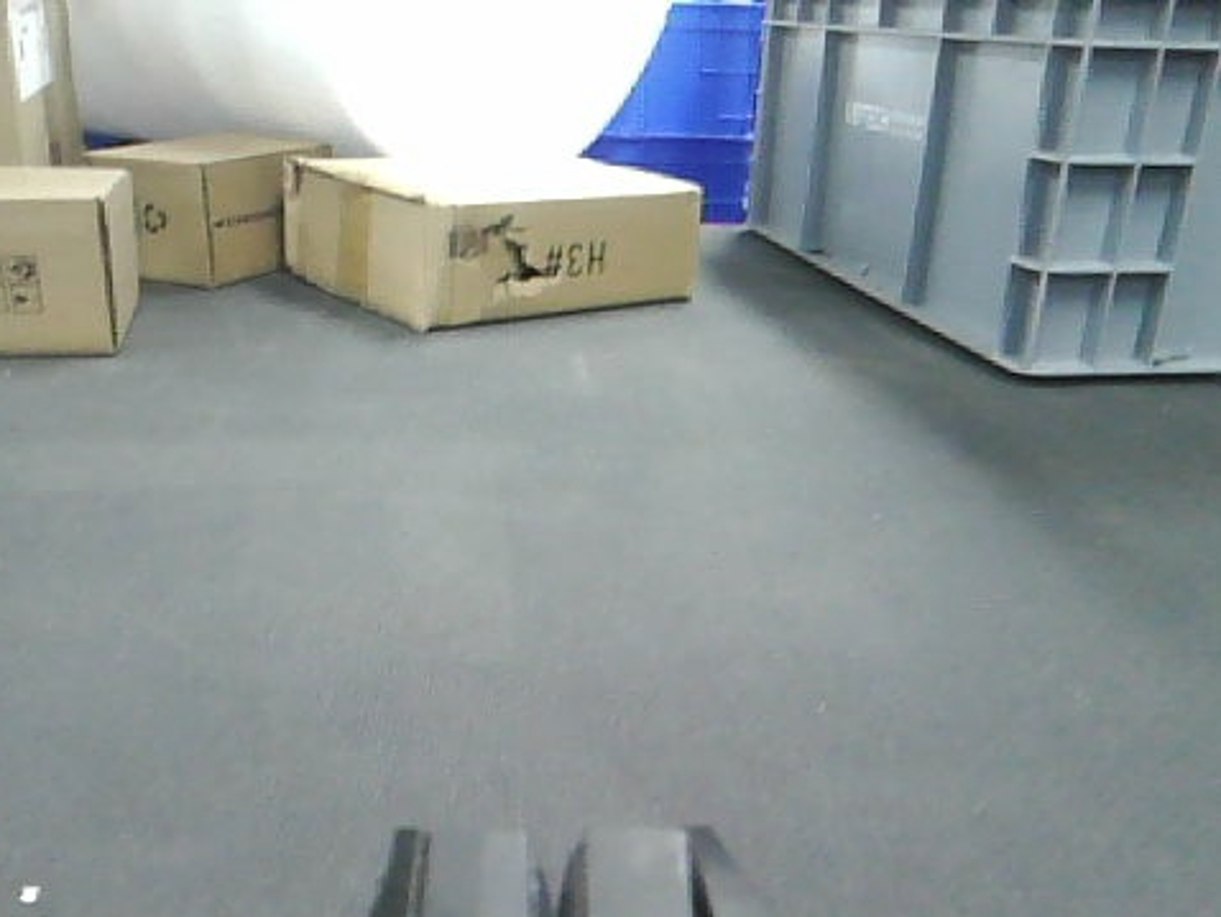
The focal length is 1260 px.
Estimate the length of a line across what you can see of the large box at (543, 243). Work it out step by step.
Actual size ≈ 34.0 cm
Edges: (287, 243), (696, 243)
Size in the image = 696 − 287 = 409 px
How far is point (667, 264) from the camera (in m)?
1.017
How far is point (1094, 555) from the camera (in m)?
0.576
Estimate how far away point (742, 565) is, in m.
0.561
